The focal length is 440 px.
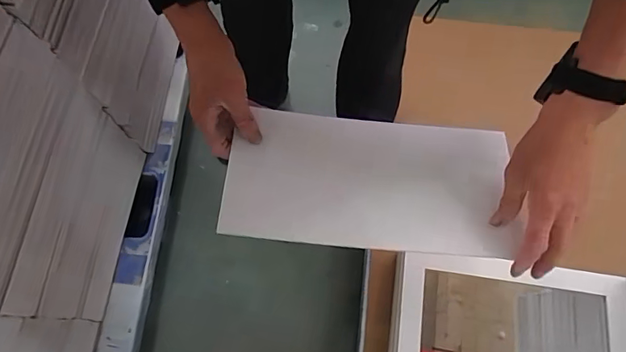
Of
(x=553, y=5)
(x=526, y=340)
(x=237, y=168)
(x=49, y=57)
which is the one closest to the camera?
(x=237, y=168)

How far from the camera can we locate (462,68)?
1.130 metres

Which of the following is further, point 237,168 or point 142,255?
point 142,255

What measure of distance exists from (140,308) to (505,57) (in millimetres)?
1040

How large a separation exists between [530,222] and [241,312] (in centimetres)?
79.6

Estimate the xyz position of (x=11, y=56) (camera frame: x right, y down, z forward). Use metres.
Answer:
(-0.404, -0.160, 0.591)

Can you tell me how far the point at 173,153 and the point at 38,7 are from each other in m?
0.496

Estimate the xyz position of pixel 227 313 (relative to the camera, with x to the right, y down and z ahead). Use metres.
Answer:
(-0.208, 0.334, 1.071)

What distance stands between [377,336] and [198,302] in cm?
44.5

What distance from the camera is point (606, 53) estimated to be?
40.3cm

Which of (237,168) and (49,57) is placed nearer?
(237,168)

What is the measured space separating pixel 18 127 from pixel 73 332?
0.418 metres

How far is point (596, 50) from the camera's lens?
0.410m

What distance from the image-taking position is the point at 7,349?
2.142 ft

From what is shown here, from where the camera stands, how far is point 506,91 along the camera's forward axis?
108.8cm

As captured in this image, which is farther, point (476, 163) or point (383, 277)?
point (383, 277)

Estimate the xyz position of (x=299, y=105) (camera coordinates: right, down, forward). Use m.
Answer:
(-0.043, -0.217, 1.364)

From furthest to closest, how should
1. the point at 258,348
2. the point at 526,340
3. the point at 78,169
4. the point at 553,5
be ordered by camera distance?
the point at 553,5 > the point at 526,340 > the point at 258,348 > the point at 78,169

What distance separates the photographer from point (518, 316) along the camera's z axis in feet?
4.097

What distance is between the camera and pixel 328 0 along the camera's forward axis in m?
1.414

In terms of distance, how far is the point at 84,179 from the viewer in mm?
794

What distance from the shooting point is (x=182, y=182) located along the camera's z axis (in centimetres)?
118.5

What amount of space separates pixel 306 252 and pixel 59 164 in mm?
624
